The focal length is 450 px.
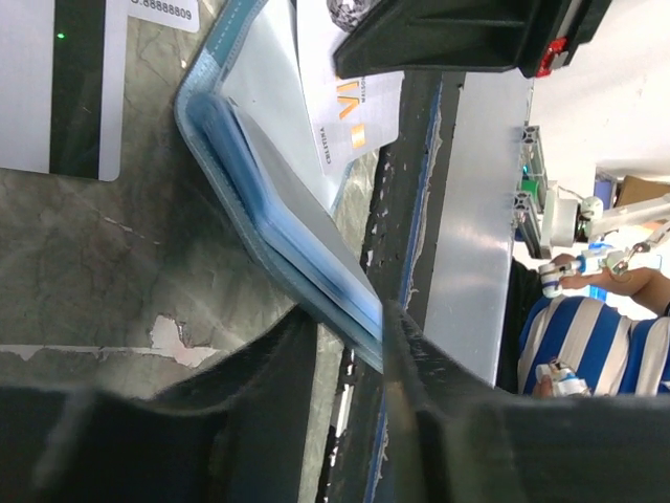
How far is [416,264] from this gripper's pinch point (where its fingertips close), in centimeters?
19.8

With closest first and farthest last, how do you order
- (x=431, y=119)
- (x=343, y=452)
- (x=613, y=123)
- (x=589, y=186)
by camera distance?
(x=343, y=452), (x=431, y=119), (x=613, y=123), (x=589, y=186)

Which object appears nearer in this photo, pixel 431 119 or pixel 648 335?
pixel 431 119

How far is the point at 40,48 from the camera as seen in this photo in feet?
0.37

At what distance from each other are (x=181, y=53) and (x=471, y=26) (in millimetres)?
121

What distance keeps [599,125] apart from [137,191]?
1957 millimetres

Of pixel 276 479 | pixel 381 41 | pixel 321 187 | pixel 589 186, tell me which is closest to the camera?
pixel 276 479

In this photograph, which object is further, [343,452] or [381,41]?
[343,452]

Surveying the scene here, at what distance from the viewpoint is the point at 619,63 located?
1273mm

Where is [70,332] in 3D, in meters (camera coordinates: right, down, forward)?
(-0.072, 0.022, 0.127)

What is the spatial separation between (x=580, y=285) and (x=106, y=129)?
1.14 meters

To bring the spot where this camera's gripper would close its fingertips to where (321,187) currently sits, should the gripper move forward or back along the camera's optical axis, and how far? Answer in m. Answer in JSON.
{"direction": "forward", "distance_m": 0.073}

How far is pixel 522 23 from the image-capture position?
0.18 meters

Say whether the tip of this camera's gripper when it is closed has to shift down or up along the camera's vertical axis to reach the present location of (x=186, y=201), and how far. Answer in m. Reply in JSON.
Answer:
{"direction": "up", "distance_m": 0.035}

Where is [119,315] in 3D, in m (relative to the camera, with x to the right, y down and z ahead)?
(-0.064, 0.019, 0.139)

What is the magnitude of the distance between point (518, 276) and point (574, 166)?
1.36m

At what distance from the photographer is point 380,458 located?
1.033 ft

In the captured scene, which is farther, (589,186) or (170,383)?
(589,186)

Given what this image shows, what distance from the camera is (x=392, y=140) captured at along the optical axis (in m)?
0.27

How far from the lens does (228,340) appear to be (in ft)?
0.59

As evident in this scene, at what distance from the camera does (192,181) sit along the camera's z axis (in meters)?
0.16

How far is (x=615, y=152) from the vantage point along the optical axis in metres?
1.91

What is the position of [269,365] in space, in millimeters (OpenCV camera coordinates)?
(-13, 22, 90)

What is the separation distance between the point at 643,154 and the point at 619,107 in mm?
504

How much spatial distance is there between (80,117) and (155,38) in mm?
36

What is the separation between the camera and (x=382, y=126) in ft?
0.83

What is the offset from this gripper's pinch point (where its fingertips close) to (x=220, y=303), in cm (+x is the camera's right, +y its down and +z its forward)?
(-4.8, 0.1, 2.6)
